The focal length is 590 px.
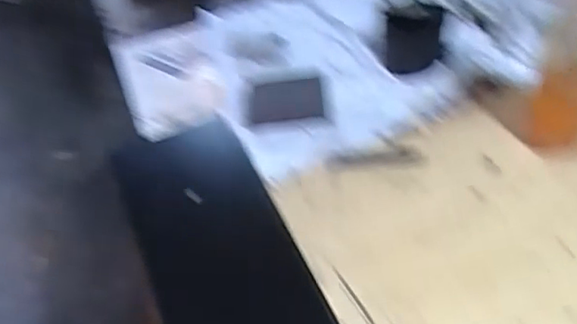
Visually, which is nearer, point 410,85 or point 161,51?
point 410,85

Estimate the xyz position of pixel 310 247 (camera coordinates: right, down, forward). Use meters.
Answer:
(0.022, 0.083, 0.570)

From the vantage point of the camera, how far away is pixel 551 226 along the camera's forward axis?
550 mm

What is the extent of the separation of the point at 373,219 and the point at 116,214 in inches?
49.45

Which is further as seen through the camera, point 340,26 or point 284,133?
point 340,26

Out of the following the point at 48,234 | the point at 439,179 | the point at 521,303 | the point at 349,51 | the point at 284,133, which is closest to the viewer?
the point at 521,303

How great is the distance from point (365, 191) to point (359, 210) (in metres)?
0.026

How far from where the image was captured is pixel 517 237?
548 mm

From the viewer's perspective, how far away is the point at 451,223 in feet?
1.866

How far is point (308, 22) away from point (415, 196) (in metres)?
0.400

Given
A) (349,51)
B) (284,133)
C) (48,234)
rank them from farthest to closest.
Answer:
(48,234)
(349,51)
(284,133)

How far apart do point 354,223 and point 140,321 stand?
1063mm

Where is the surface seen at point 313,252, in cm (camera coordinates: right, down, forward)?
(2.4, 8.7, 56.7)

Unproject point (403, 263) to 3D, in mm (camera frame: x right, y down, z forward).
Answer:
(107, 95, 550)

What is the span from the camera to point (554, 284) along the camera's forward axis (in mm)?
514

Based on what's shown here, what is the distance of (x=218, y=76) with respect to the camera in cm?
80.4

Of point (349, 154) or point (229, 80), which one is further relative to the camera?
point (229, 80)

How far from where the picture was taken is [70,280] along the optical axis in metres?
1.636

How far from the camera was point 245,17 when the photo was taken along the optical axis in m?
0.915

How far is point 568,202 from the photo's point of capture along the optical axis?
57.2 cm

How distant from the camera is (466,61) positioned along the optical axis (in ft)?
2.474

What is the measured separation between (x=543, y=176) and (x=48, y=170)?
5.779 feet

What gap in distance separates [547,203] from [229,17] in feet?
1.850
